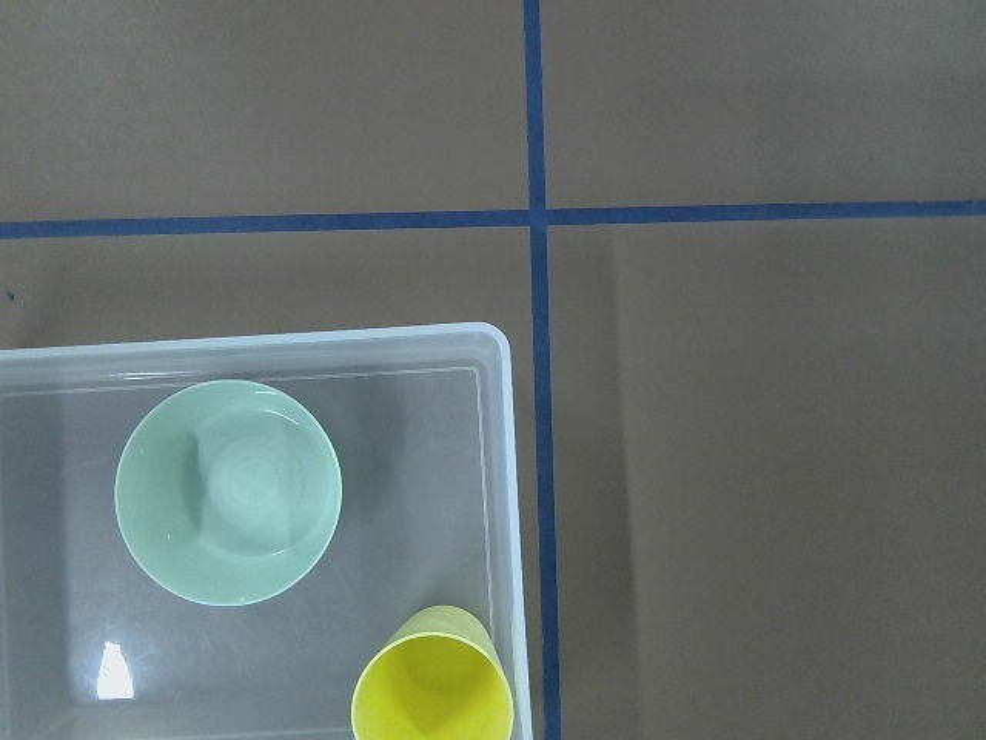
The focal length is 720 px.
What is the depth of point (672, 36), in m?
0.435
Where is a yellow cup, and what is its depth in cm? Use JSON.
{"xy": [433, 699], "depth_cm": 41.0}
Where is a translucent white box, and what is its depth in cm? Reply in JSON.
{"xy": [504, 464], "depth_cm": 33.9}
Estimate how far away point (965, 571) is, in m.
0.426
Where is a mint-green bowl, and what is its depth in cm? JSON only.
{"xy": [228, 491], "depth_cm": 42.3}
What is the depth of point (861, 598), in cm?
42.5
